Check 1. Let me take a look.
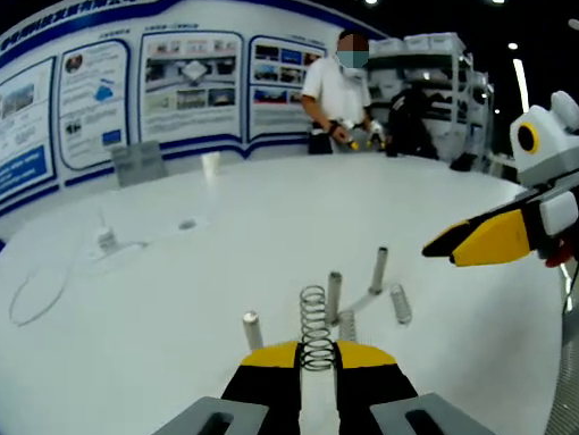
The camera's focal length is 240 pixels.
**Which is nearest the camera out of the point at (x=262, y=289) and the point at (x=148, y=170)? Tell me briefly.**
The point at (x=262, y=289) is nearer the lens.

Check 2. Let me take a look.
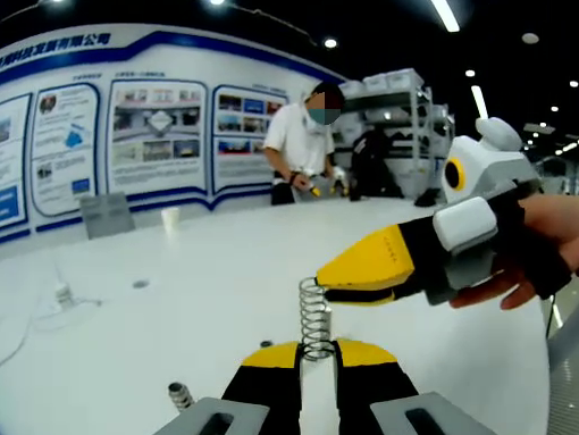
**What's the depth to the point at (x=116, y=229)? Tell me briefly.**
The point at (x=116, y=229) sits about 1.45 metres away.

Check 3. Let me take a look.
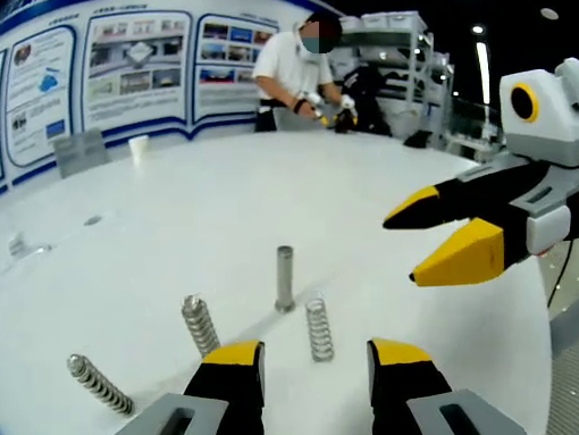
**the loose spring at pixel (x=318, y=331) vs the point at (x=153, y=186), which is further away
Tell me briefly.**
The farther one is the point at (x=153, y=186).

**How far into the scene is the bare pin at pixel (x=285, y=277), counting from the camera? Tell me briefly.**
It's 0.17 metres away.

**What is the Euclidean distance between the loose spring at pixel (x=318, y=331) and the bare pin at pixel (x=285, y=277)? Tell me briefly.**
Estimated: 0.05 metres.

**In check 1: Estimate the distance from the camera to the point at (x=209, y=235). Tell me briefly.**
I'd estimate 0.42 metres.

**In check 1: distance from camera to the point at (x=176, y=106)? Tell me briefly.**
About 1.76 metres.

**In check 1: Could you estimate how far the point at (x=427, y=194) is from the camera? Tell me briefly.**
Its depth is about 0.64 metres.

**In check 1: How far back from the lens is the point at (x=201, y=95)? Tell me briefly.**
1.85 metres, roughly.

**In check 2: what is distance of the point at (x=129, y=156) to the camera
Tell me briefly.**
The point at (x=129, y=156) sits about 1.68 metres away.

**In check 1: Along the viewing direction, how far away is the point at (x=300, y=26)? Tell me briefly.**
2.05 metres or so.

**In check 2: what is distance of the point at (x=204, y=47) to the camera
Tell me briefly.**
Somewhere near 1.89 metres.

